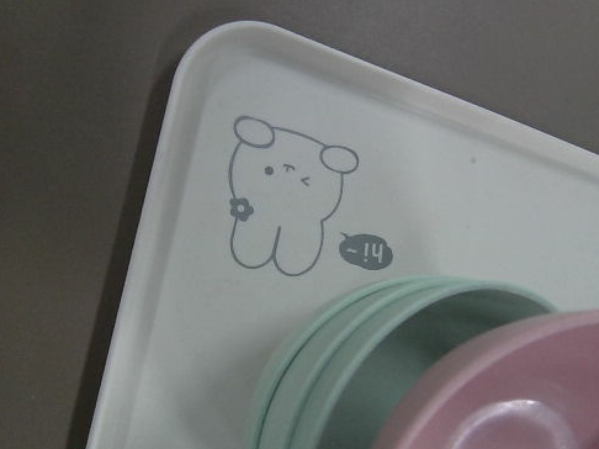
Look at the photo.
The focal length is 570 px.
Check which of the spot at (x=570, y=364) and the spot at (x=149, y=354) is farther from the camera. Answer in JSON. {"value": "spot at (x=149, y=354)"}
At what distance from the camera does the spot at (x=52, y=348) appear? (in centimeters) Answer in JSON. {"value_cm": 22.1}
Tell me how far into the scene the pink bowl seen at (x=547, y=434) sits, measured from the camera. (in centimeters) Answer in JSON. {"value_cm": 21.1}
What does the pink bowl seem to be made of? It seems to be made of plastic.
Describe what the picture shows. A white tray with a cartoon animal drawing sits on a dark surface, holding pale green bowls and a pink bowl.
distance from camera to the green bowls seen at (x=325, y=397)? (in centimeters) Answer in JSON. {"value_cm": 16.1}
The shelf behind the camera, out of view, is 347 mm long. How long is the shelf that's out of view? 347 mm
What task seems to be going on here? Stacking bowls on a tray
